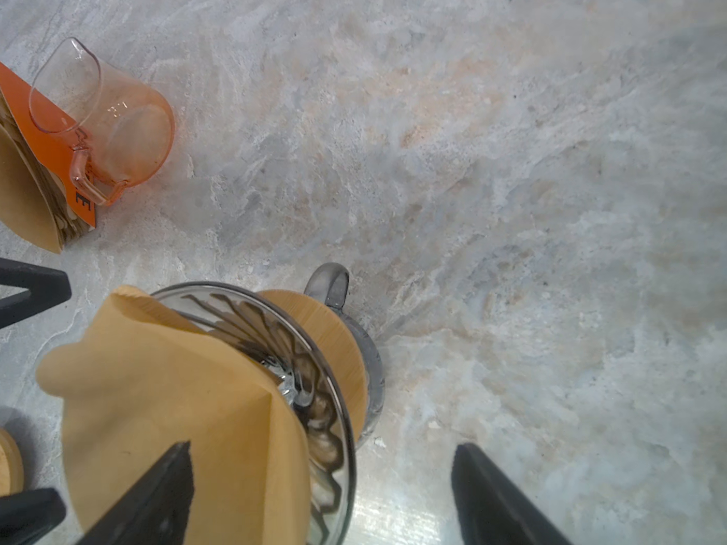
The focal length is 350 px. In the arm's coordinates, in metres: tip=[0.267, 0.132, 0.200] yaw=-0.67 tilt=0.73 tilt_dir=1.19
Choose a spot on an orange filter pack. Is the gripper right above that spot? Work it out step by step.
Orange filter pack: at (13, 168)
Where the gripper would land: (336, 441)
Gap right in the picture ≈ -0.308 m
Gap up in the picture ≈ 0.177 m
Picture right, in the arm's axes = (cos(yaw), sin(yaw)) = (cos(-0.67), sin(-0.67)) = (0.784, -0.621)
Picture up, in the arm's axes = (-sin(yaw), cos(yaw)) = (0.621, 0.784)
Move = gap right · picture right + gap up · picture up = -0.308 · (0.784, -0.621) + 0.177 · (0.621, 0.784) = (-0.132, 0.330) m
New position = tip + move = (0.267, 0.132) + (-0.132, 0.330) = (0.135, 0.462) m
Length of the move = √((-0.132)² + 0.330²) = 0.355 m
Lined up (within 0.02 m)? 0.355 ≥ 0.02, so no
